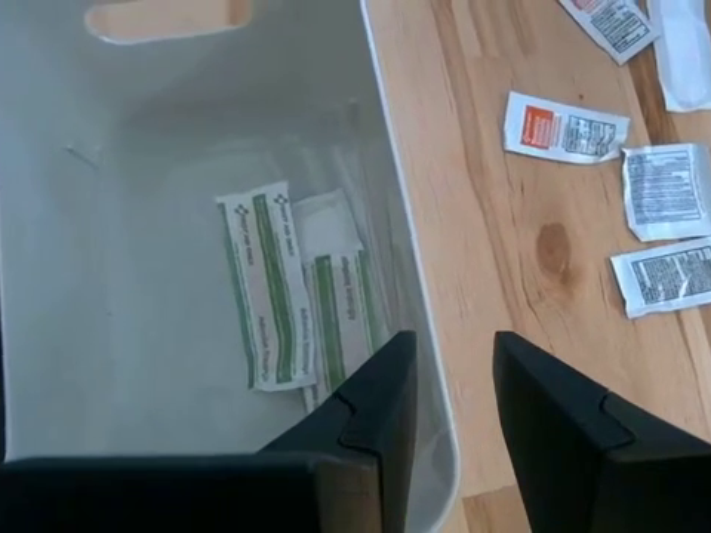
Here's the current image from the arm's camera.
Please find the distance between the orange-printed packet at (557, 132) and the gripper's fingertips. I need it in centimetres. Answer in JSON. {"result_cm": 17.3}
